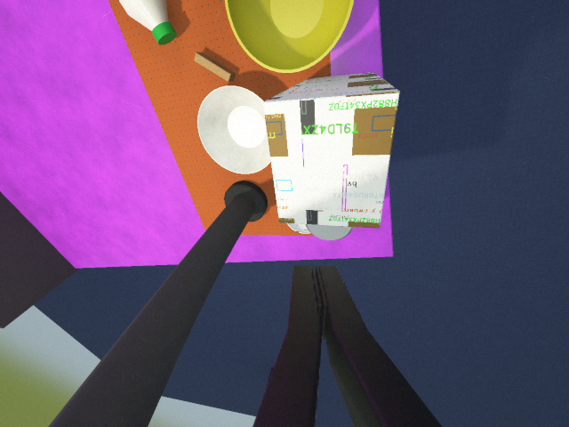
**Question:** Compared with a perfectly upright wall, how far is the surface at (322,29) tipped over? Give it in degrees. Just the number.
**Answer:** 54

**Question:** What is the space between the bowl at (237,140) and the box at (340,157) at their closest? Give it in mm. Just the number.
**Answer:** 41

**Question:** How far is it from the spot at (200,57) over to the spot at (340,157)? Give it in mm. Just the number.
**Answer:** 303

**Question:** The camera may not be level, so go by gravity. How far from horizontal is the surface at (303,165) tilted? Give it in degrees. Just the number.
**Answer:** 0

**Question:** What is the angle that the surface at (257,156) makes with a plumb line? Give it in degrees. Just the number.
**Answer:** 39

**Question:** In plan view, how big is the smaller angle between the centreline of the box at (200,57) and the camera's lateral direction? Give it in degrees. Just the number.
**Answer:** 28

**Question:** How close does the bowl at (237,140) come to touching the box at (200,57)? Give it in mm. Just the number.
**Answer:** 19

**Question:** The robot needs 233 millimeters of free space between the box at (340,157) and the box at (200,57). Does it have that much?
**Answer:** no

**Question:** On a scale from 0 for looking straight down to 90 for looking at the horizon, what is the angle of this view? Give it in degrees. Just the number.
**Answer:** 36

